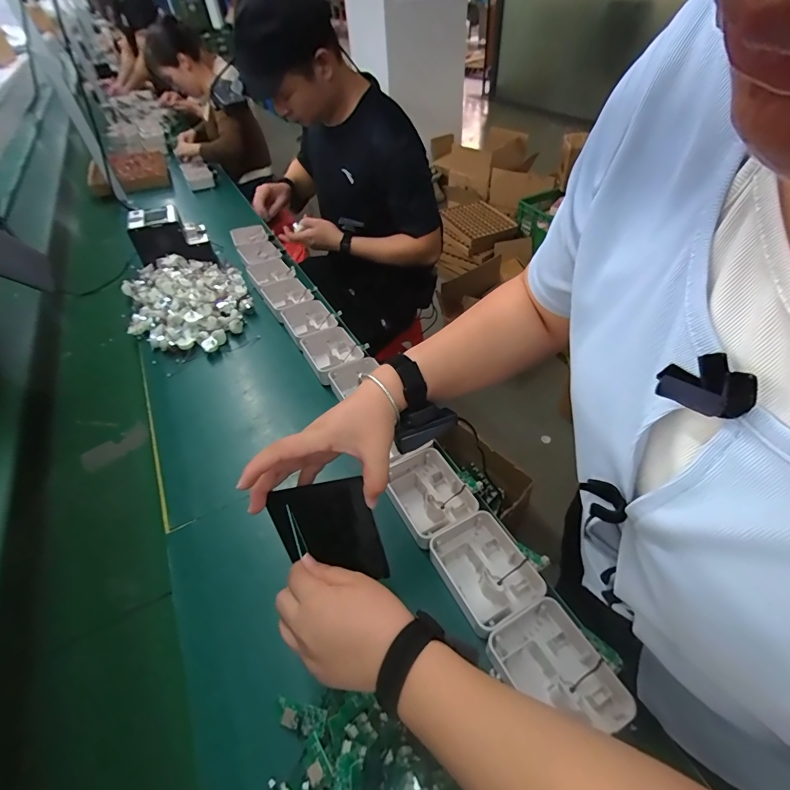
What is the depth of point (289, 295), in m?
0.986
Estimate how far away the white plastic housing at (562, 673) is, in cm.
44.1
